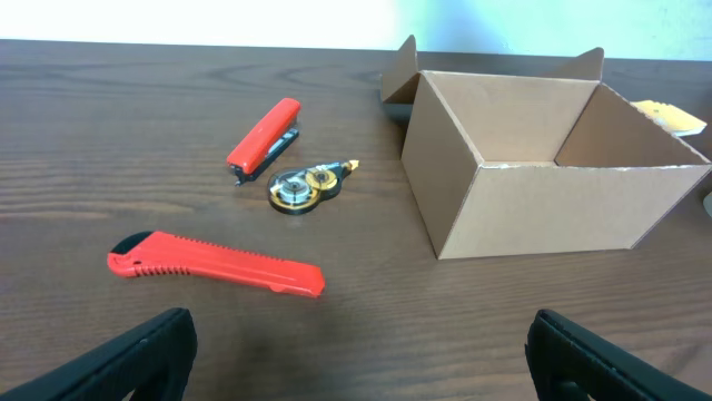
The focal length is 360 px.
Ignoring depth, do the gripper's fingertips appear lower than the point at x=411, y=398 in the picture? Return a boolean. False
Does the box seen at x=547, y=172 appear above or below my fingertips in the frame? Above
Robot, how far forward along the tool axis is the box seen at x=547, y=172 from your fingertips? 15.2 centimeters
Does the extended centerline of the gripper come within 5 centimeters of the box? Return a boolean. False
